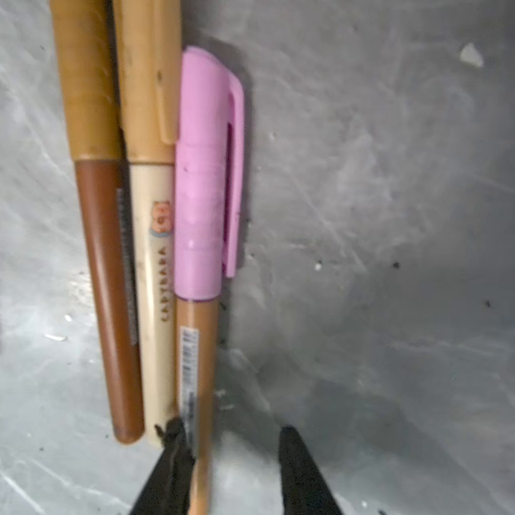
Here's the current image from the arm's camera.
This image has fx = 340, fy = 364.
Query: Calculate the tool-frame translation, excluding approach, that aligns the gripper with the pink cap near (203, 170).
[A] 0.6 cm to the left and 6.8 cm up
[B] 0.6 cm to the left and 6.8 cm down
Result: [A] 0.6 cm to the left and 6.8 cm up
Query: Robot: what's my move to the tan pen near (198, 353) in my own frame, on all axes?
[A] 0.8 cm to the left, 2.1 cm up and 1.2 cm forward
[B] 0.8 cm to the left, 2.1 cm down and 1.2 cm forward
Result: [A] 0.8 cm to the left, 2.1 cm up and 1.2 cm forward
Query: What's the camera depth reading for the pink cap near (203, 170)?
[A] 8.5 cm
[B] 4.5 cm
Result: [A] 8.5 cm
